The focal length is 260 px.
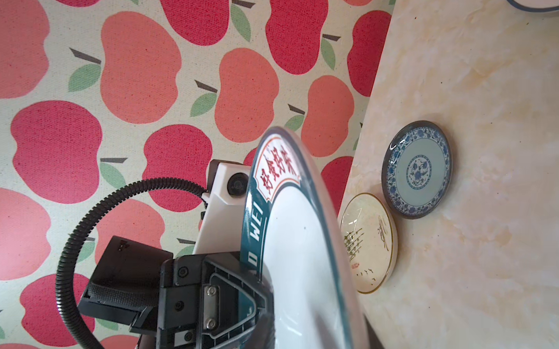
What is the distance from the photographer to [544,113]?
25.1cm

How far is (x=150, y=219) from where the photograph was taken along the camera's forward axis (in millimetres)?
625

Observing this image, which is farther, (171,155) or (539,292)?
(171,155)

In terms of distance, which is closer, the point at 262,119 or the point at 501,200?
the point at 501,200

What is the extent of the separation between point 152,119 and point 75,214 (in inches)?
9.46

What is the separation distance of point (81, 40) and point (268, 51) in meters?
0.333

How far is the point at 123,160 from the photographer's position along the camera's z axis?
57.8cm

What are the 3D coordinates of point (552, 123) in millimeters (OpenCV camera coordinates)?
(288, -50, 243)

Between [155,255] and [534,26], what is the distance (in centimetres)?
48.1

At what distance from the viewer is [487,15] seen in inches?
12.95

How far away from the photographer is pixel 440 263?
351 mm

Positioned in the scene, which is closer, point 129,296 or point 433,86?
point 129,296

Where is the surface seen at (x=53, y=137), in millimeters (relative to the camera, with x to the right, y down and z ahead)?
(-413, -63, 543)

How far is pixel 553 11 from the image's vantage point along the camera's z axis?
0.798 ft

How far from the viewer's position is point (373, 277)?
1.576ft

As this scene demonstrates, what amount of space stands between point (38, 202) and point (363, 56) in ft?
2.460

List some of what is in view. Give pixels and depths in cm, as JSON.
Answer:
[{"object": "blue-patterned plate", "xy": [418, 169], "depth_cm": 41.1}, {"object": "cream plate", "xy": [367, 241], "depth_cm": 51.3}]

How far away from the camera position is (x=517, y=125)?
276 millimetres
